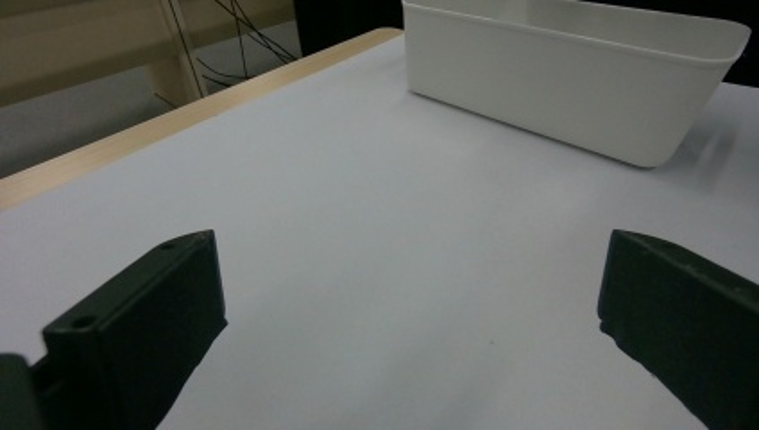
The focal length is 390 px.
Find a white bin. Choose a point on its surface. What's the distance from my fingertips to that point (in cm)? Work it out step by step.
Where the fingertips would meet: pixel (414, 237), depth ≈ 11.2 cm
White bin: pixel (598, 76), depth ≈ 30.2 cm
Forward = object depth − fingertip depth = 30.2 − 11.2 = 19.0 cm
Right of the fingertips ≈ 16.3 cm
Down from the fingertips ≈ -11.5 cm
Distance = √(forward² + right² + down²) = √(19.0² + 16.3² + (-11.5)²) = 27.5 cm
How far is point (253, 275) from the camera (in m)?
0.251
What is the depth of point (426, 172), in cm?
33.2
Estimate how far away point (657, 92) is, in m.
0.283
